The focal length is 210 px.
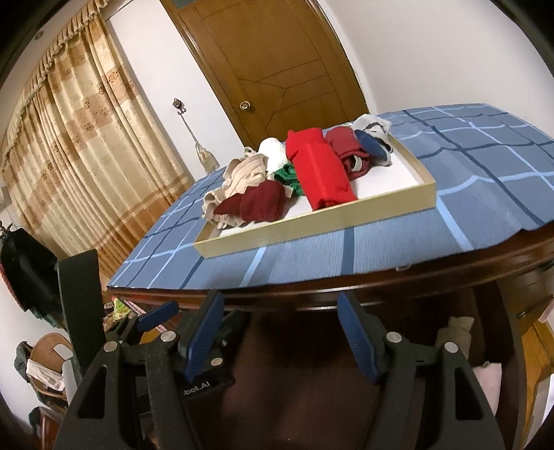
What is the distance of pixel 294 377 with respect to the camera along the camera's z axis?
25.9cm

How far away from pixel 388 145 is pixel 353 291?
0.849 ft

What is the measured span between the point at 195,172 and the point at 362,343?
60.40 inches

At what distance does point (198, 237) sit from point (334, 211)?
0.196 meters

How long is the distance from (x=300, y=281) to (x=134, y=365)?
0.152 metres

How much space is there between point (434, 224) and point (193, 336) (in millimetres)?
209

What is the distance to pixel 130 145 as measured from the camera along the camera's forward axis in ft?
3.527

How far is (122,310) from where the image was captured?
162.2 centimetres

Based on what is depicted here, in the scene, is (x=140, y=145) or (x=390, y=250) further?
(x=140, y=145)

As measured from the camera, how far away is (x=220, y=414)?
0.239 metres

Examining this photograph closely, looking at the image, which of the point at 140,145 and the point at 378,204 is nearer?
the point at 378,204

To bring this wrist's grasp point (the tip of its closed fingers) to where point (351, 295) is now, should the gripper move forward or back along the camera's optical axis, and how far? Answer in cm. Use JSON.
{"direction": "back", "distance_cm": 2.4}

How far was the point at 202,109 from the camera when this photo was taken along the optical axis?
3.740 feet

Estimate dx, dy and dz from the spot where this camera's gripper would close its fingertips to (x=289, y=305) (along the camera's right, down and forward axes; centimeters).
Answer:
(1.0, 3.1, 7.7)

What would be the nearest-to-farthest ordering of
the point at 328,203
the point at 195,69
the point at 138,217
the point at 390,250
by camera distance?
the point at 390,250 → the point at 328,203 → the point at 195,69 → the point at 138,217

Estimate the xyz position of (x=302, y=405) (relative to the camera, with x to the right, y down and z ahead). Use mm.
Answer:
(32, 225, 220)

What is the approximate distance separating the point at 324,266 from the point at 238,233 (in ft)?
0.366

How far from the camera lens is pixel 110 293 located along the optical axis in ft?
1.422

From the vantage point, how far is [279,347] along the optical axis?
30.8cm

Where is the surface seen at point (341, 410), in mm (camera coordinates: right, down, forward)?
(79, 218, 196)

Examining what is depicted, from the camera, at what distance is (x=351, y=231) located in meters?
0.211

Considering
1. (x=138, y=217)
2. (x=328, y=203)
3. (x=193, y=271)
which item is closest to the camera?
(x=328, y=203)

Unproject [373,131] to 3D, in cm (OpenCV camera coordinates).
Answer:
(15.1, -17.3, 28.8)

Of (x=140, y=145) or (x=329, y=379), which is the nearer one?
(x=329, y=379)

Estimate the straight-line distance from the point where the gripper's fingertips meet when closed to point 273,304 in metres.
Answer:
0.086

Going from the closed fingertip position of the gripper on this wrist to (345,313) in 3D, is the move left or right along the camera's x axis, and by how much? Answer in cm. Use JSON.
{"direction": "right", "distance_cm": 3.3}

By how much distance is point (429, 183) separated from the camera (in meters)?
0.163
